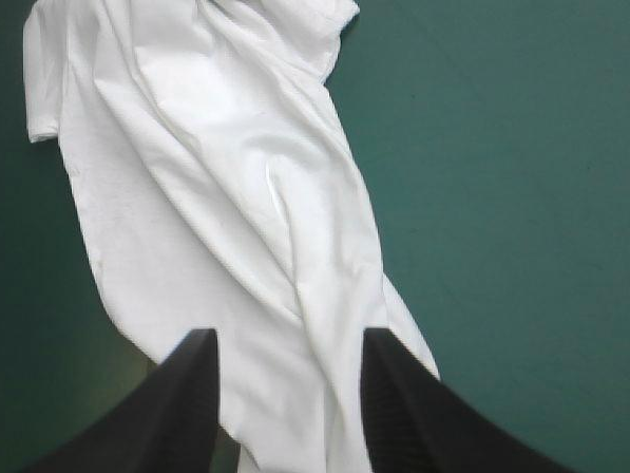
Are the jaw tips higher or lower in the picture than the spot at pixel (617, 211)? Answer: The jaw tips are lower in the picture.
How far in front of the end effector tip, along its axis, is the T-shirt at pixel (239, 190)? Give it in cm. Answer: It's 22.2 centimetres.
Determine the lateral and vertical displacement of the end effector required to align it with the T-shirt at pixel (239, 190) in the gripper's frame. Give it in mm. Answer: It's 31 millimetres left and 25 millimetres down in the gripper's frame.
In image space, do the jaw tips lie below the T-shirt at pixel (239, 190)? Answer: Yes.
